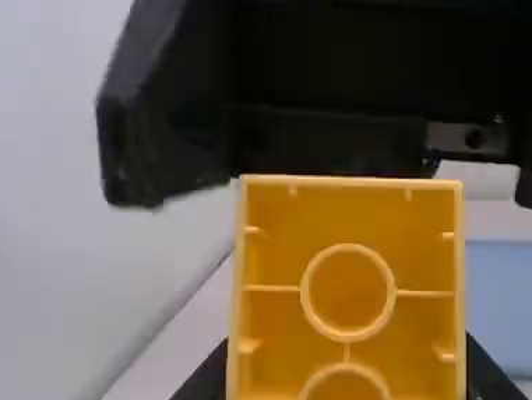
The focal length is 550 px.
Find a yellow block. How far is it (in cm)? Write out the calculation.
Position in the image: (348, 365)
Edge pixels: (231, 334), (464, 334)
Size in the image = 464 − 231 = 233 px
Actual size ≈ 3.2 cm
Depth = focal length × actual size / size in the image = 550 × 3.2 / 233 = 7.6 cm
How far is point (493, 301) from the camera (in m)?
0.65
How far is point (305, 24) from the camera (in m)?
0.14
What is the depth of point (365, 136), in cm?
14.4
